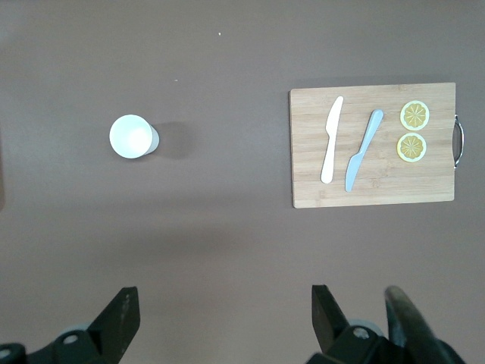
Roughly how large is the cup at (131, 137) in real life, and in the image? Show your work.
True size ≈ 7.8 cm
Endpoints: (115, 121), (148, 153)
Apparent size = √((148 − 115)² + (153 − 121)²) = 46 px
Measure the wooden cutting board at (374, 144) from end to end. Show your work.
True size ≈ 32.9 cm
Endpoints: (291, 148), (452, 142)
Apparent size = √((452 − 291)² + (148 − 142)²) = 161 px
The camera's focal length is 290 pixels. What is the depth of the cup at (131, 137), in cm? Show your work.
Depth = focal length × true size / apparent size = 290 × 7.8 / 46 = 49.2 cm
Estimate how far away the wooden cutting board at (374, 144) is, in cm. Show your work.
Depth = focal length × true size / apparent size = 290 × 32.9 / 161 = 59.3 cm
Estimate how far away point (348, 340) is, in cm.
10.2
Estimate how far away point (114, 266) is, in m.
0.620
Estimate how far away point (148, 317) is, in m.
0.628
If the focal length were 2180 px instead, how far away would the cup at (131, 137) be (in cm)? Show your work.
Depth = focal length × true size / apparent size = 2180 × 7.8 / 46 = 369.7 cm
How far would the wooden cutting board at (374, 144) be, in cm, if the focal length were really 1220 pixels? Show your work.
Depth = focal length × true size / apparent size = 1220 × 32.9 / 161 = 249.3 cm
